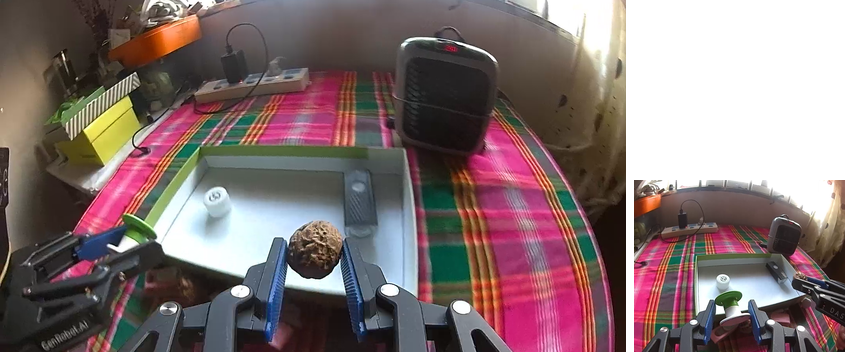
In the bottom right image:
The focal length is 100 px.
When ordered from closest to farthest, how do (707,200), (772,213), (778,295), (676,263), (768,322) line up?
(768,322) < (778,295) < (676,263) < (707,200) < (772,213)

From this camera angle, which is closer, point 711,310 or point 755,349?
point 711,310

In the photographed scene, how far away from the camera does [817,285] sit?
0.119 meters

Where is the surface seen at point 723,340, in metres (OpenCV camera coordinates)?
(-0.024, 0.116, 0.128)

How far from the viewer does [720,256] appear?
244mm

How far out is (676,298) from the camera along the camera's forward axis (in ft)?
0.547

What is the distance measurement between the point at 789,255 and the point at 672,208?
622mm

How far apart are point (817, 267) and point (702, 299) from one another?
48.8cm

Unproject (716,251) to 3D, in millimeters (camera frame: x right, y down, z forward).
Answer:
(-69, -46, 308)

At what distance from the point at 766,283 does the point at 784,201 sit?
0.618m

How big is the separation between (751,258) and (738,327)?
178 mm

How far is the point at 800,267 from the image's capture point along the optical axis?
0.334 metres

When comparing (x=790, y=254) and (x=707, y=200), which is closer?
(x=790, y=254)

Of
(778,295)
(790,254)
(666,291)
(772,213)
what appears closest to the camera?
(666,291)

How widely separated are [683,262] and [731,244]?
0.181 metres

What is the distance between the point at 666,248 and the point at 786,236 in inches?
16.37

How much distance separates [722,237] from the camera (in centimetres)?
39.1

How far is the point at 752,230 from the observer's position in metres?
0.533

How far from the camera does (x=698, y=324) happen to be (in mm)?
68

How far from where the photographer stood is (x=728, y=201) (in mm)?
487

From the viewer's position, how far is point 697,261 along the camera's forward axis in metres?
0.223

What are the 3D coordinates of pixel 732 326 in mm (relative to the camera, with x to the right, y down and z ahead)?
(-9, 88, 131)

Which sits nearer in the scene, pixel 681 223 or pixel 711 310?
pixel 711 310
